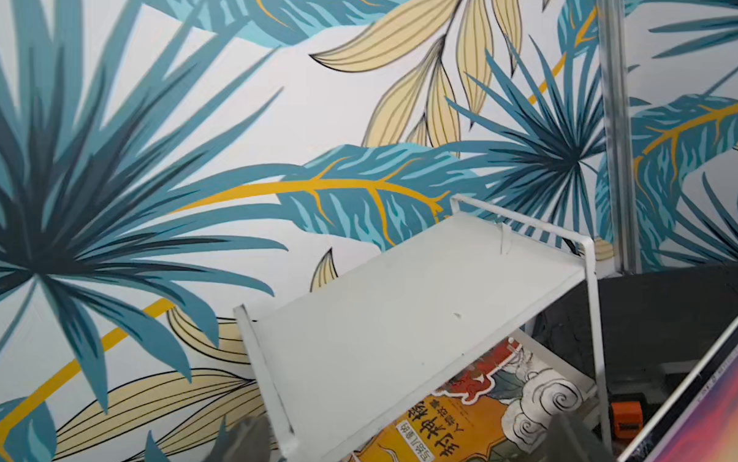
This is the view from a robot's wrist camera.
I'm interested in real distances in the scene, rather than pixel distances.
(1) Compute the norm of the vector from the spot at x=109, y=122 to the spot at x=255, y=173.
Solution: 15.2 cm
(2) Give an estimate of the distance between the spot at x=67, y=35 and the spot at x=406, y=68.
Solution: 38.3 cm
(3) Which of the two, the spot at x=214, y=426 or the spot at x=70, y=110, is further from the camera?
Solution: the spot at x=214, y=426
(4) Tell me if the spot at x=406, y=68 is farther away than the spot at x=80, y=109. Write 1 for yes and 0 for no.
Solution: 1
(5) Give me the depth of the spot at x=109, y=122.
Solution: 43.9 cm
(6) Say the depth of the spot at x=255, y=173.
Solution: 51.6 cm
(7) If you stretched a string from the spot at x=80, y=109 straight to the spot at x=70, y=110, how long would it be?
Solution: 0.8 cm
